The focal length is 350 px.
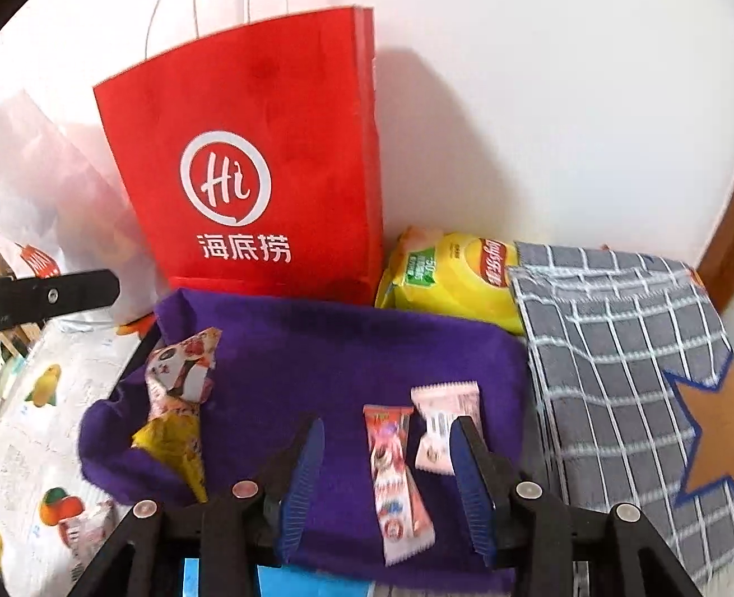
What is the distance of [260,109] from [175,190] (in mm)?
112

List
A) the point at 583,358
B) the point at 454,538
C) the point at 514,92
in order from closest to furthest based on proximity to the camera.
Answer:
1. the point at 454,538
2. the point at 583,358
3. the point at 514,92

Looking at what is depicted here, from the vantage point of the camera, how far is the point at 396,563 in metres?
0.16

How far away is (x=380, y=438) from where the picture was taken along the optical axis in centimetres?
22.3

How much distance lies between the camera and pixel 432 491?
0.20 metres

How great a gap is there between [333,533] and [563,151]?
39.2 centimetres

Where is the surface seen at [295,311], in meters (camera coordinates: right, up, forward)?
(-0.065, -0.011, 0.309)

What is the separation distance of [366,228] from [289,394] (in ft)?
0.48

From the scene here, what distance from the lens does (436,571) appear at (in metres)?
0.15

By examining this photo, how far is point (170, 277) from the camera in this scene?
0.33m

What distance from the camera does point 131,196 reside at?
0.843 ft

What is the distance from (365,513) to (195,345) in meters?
0.18

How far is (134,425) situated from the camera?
0.24 m

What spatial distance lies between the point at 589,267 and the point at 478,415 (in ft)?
0.63

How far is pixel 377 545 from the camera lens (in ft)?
0.60

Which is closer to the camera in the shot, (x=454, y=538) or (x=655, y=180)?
(x=454, y=538)

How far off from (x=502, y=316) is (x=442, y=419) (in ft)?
0.39

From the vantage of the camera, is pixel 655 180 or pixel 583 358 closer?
pixel 583 358

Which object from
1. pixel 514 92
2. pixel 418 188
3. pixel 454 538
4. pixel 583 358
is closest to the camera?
pixel 454 538

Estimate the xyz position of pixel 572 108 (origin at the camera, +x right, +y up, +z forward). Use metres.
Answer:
(0.193, 0.192, 0.255)

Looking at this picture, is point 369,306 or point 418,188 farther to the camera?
point 418,188

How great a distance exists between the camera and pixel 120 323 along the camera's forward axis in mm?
343

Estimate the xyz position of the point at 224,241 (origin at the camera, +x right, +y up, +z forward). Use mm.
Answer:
(-125, 52, 284)
